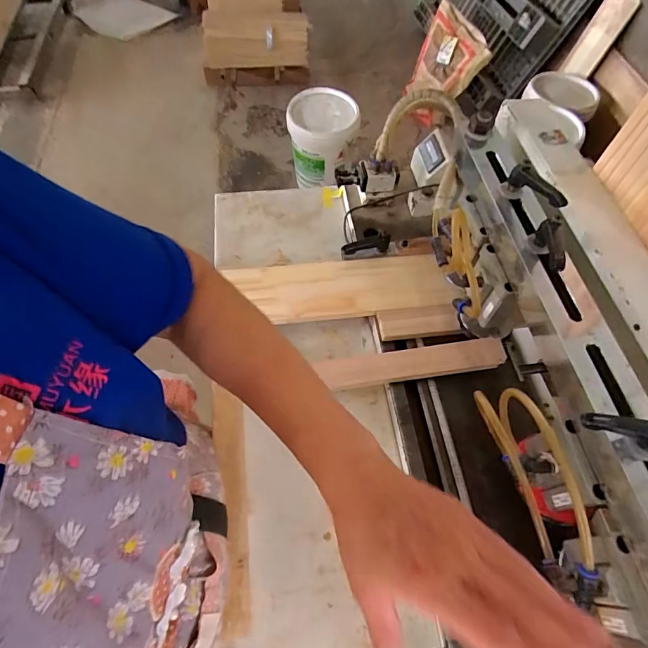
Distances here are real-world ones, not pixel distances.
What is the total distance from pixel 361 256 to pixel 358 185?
13.7 cm

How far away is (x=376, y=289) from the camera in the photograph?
2.086 ft

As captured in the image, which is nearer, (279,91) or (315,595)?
(315,595)

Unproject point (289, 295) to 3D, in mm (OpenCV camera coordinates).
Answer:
(-52, -44, 628)

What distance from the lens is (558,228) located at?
16.90 inches

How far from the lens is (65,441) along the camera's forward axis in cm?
20.4

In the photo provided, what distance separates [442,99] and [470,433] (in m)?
0.518

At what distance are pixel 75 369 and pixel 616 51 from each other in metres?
2.429

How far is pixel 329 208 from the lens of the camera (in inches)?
29.92

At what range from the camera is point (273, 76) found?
1797 mm

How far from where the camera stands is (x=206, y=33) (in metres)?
1.731

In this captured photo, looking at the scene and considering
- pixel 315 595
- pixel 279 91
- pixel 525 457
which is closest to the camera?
pixel 525 457

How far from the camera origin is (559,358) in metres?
0.598

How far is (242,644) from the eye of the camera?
1.433 ft

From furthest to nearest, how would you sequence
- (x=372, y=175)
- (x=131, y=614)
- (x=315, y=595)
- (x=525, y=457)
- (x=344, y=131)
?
(x=344, y=131) > (x=372, y=175) > (x=315, y=595) > (x=525, y=457) > (x=131, y=614)

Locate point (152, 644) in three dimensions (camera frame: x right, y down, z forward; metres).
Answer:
(-0.101, 0.190, 0.242)

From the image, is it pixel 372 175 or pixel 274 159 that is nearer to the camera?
pixel 372 175

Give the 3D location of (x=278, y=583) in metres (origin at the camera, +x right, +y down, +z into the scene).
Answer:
(-0.052, 0.298, 0.469)

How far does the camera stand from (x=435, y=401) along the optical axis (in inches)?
22.12

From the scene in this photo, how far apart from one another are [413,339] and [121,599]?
1.543ft

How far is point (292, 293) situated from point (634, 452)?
0.449m

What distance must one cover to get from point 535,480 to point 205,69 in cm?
207.3

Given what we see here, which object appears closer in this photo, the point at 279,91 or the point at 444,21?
the point at 444,21
